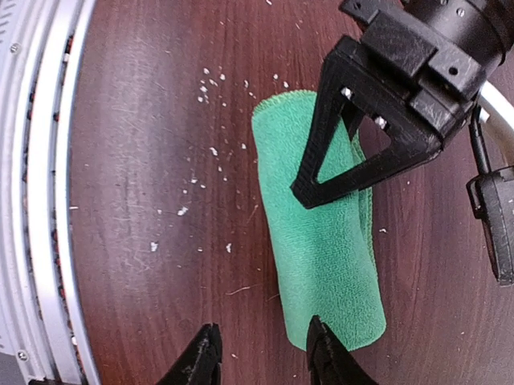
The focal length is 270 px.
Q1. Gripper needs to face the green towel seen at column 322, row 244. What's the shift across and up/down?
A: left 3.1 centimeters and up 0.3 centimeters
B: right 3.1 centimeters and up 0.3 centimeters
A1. B

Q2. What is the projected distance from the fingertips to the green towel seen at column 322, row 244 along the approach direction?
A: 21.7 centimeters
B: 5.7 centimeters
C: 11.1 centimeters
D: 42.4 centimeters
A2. B

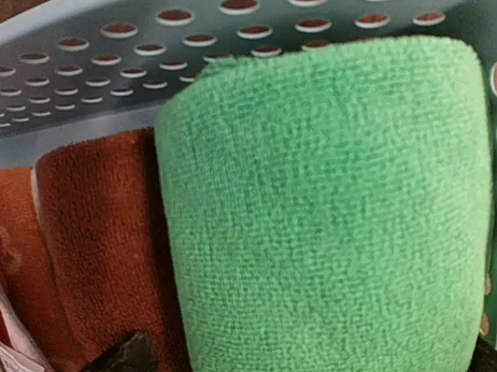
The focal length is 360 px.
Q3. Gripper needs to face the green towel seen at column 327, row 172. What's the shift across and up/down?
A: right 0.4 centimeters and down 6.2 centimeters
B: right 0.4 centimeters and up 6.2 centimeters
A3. B

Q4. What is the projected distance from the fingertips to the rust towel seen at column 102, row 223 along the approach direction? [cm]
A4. 1.2 centimeters.

